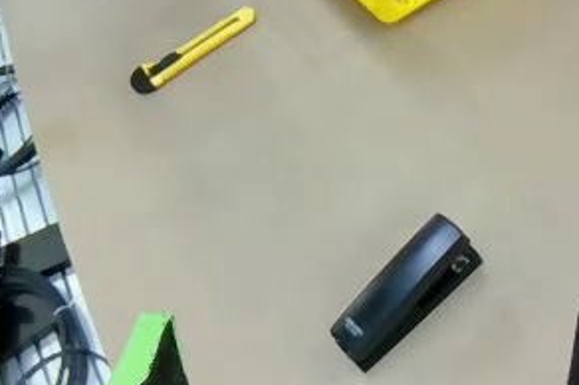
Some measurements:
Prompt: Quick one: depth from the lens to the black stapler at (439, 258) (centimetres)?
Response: 47.3 centimetres

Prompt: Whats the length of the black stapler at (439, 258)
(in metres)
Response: 0.113 metres

